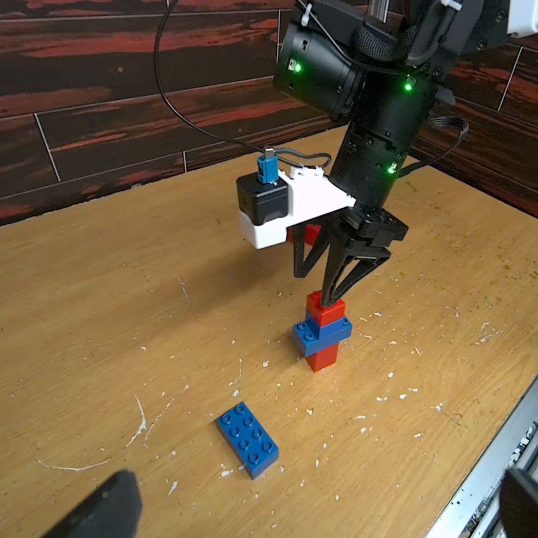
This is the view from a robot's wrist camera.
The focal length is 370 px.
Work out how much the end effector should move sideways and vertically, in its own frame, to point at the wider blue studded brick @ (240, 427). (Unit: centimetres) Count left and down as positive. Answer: (7.0, 20.7)
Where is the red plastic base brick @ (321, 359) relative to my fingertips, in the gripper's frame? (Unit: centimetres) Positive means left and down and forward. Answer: (-1.3, 19.2, 28.8)
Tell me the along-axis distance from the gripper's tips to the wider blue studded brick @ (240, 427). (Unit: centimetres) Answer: 20.4
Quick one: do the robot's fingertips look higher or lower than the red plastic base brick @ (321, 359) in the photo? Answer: Lower.
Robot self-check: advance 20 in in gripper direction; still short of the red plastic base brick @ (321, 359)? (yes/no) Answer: No.
